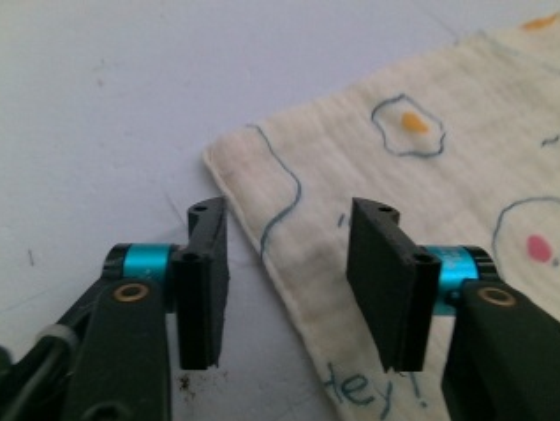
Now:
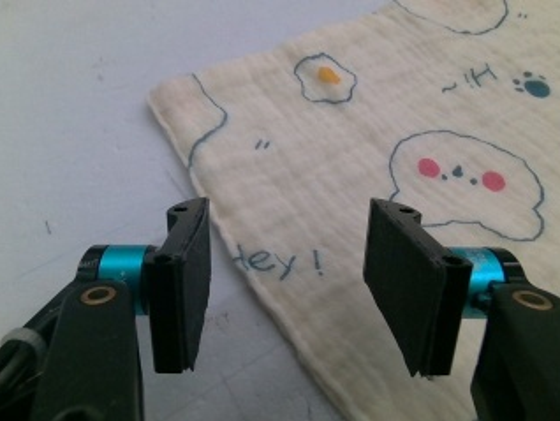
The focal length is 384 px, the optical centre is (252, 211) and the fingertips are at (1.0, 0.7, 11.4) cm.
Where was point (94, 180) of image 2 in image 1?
[86, 204]
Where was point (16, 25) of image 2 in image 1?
[13, 20]
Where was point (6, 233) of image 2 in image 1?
out of view
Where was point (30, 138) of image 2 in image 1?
[19, 151]
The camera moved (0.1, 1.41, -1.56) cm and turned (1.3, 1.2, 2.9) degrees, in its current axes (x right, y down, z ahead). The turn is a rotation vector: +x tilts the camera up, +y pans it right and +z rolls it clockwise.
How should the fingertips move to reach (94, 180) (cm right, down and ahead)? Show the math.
In image 1: (86, 204)
Lens distortion: small
With the camera's turn undone = (86, 204) rotated by (-1.3, -1.2, -2.9) degrees = (76, 221)
Disparity in y = 221 - 180 = 41 px
Pixels from centre = 221 - 211 = 10 px
Depth = (focal length * move down - pixels from centre * move ahead) / disparity = (384 * 1.41 - 10 * (-1.56)) / 41 = (541.44 - (-15.6)) / 41 = 557.04 / 41 = 13.6 cm
Right of the camera = (x - centre x) * depth / focal length = (94 - 252) * 13.6 / 384 = -5.6 cm
Down from the camera = (y - centre y) * depth / focal length = (180 - 211) * 13.6 / 384 = -1.1 cm
Offset = (right, down, depth) - fingertips = (-5.6, -1.1, 13.6) - (1.0, 0.7, 11.4) = (-6.6, -1.8, 2.2) cm
Would the fingertips close on that exact spot? no
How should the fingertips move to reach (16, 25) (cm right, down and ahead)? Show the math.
In image 1: (13, 20)
Lens distortion: small
With the camera's turn undone = (13, 20) rotated by (-1.3, -1.2, -2.9) degrees = (-5, 41)
Disparity in x = -5 - 16 = -21 px
Pixels from centre = -5 - 252 = -257 px
Depth = (focal length * move right - pixels from centre * move ahead) / disparity = (384 * 0.1 - (-257) * (-1.56)) / (-21) = (38.4 - 400.92) / (-21) = -362.52 / (-21) = 17.3 cm
Right of the camera ~ -10.8 cm
Down from the camera ~ -8.5 cm
Offset = (right, down, depth) - fingertips = (-10.8, -8.5, 17.3) - (1.0, 0.7, 11.4) = (-11.8, -9.2, 5.9) cm
Would the fingertips close on that exact spot? no
